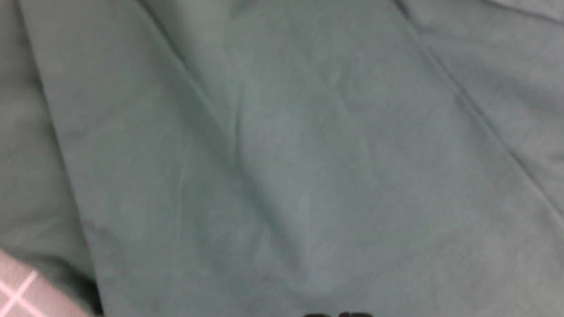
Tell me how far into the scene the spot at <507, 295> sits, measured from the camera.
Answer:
The depth is 27.3 cm.
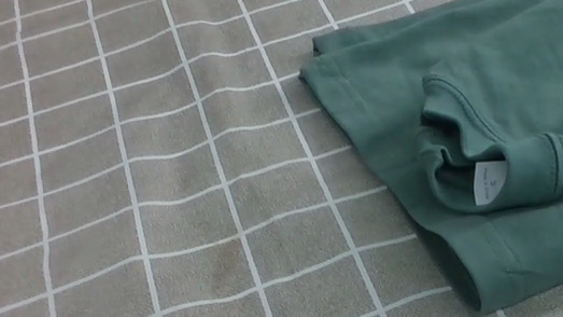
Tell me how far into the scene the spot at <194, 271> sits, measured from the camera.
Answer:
The depth is 46.8 cm.
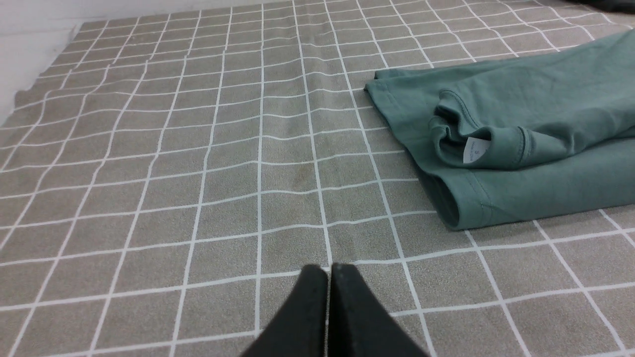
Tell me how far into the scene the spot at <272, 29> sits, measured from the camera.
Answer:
The depth is 61.8 cm.
